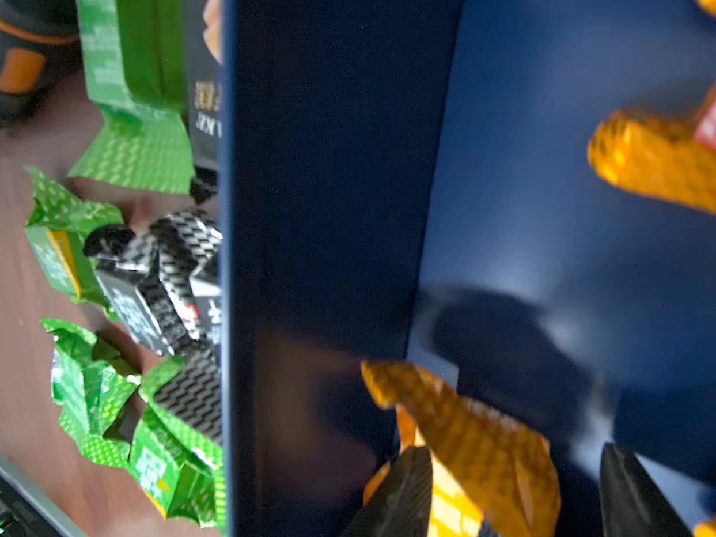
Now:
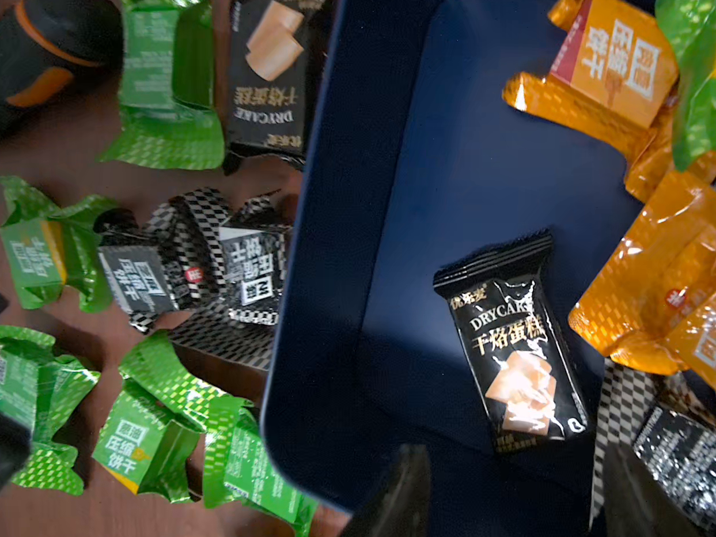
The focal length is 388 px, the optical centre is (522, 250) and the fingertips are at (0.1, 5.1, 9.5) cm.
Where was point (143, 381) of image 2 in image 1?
[159, 413]
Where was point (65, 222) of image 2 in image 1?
[71, 231]
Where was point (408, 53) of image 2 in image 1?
[422, 51]
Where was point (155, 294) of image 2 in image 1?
[149, 333]
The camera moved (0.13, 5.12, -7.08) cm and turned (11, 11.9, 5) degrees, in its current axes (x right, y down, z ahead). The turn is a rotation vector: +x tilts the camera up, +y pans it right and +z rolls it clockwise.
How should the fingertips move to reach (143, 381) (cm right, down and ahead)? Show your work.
Same point in image 1: (159, 413)
Lens distortion: small
Without the rotation = (159, 413) rotated by (-11, -11.9, -5) degrees = (-80, 630)
Disparity in y = 630 - 381 = 249 px
Pixels from centre = 630 - 250 = 380 px
Depth = (focal length * move down - pixels from centre * move ahead) / disparity = (388 * 5.12 - 380 * (-7.08)) / 249 = (1986.56 - (-2690.4)) / 249 = 4676.96 / 249 = 18.8 cm
Right of the camera ≈ -18.4 cm
Down from the camera ≈ 6.0 cm
From the fingertips = (right, down, depth) - fingertips = (-18.4, 6.0, 18.8) - (0.1, 5.1, 9.5) = (-18.5, 0.9, 9.3) cm
Would the fingertips close on that exact spot? no
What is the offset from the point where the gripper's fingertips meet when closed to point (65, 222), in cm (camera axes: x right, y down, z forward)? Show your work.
Same point in image 1: (71, 231)
Lens distortion: small
Without the rotation = (71, 231) rotated by (-11, -11.9, -5) degrees = (-196, 372)
Disparity in x = -196 - 65 = -261 px
Pixels from centre = -196 - 522 = -718 px
Depth = (focal length * move right - pixels from centre * move ahead) / disparity = (388 * 0.13 - (-718) * (-7.08)) / (-261) = (50.44 - 5083.44) / (-261) = -5033 / (-261) = 19.3 cm
Right of the camera = (x - centre x) * depth / focal length = (65 - 522) * 19.3 / 388 = -22.7 cm
Down from the camera = (y - centre y) * depth / focal length = (222 - 250) * 19.3 / 388 = -1.4 cm
From the fingertips = (right, down, depth) - fingertips = (-22.7, -1.4, 19.3) - (0.1, 5.1, 9.5) = (-22.8, -6.5, 9.8) cm
Would the fingertips close on that exact spot? no
